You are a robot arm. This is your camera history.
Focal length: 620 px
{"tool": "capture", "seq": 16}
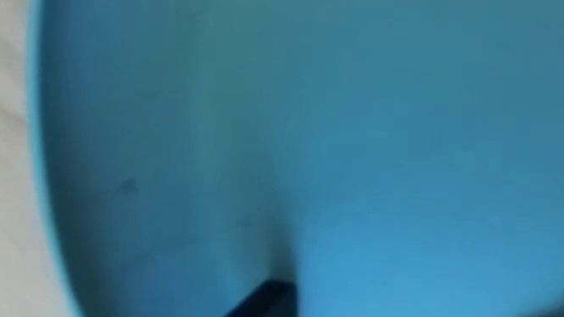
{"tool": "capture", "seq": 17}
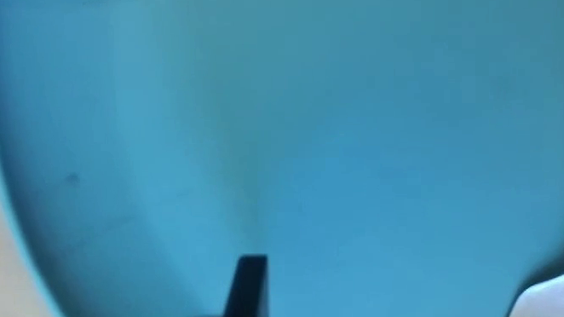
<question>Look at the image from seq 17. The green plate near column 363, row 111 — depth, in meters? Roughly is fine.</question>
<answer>0.17 meters</answer>
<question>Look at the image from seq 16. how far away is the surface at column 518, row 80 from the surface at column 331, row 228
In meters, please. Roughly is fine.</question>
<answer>0.05 meters</answer>
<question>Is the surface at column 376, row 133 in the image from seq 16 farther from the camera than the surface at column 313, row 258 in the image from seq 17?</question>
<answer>No</answer>
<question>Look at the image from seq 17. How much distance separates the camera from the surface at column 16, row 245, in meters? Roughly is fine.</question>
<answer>0.17 meters</answer>
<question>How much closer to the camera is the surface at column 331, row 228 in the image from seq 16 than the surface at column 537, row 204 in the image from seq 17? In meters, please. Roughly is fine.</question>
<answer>0.03 meters</answer>
